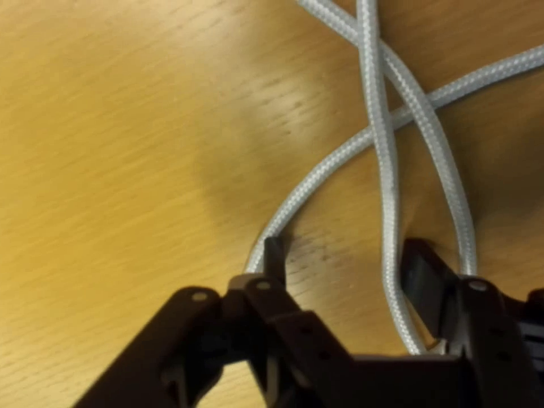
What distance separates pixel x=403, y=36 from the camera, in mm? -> Depth: 144mm.
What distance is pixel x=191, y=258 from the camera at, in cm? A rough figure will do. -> Close to 18cm.
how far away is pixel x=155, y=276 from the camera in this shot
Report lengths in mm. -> I'd estimate 186mm.
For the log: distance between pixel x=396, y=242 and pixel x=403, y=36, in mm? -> That's roughly 77mm.
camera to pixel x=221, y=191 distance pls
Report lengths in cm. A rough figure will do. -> Approximately 17cm.
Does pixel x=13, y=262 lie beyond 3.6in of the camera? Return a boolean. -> true
